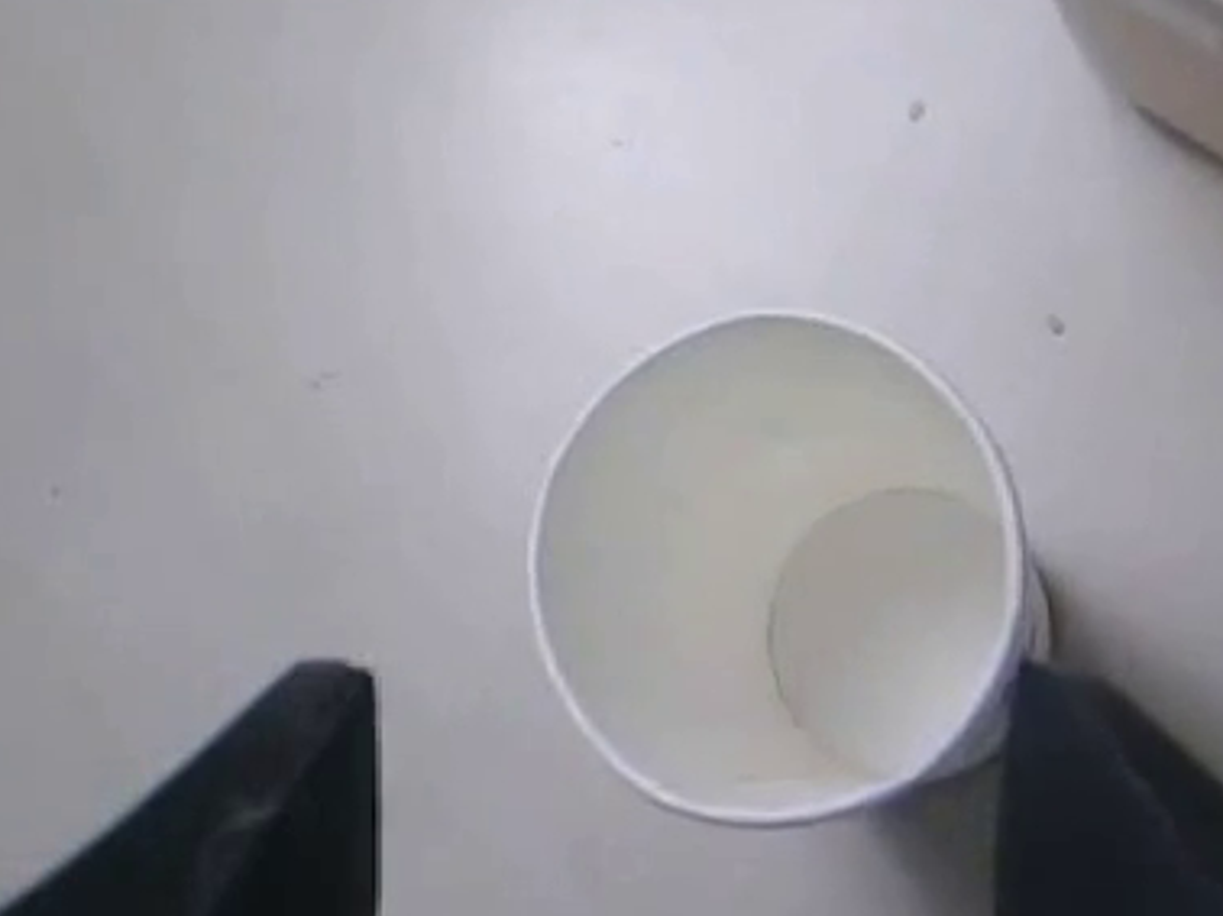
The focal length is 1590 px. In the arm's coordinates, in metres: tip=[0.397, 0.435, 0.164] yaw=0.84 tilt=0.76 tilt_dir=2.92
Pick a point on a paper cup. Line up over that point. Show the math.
Paper cup: at (784, 580)
Spot straight below the gripper: (1120, 812)
Error right in the image ≈ -0.063 m
Error up in the image ≈ 0.043 m
Image right, in the arm's axes = (cos(yaw), sin(yaw)) = (cos(0.84), sin(0.84)) = (0.667, 0.745)
Image up, in the arm's axes = (-sin(yaw), cos(yaw)) = (-0.745, 0.667)
Move = error right × image right + error up × image up = -0.063 × (0.667, 0.745) + 0.043 × (-0.745, 0.667) = (-0.074, -0.018) m
Goal = tip + move = (0.397, 0.435) + (-0.074, -0.018) = (0.323, 0.417) m
Length of the move = √((-0.074)² + (-0.018)²) = 0.076 m
Lined up before the move (within 0.02 m)? 0.076 ≥ 0.02, so no
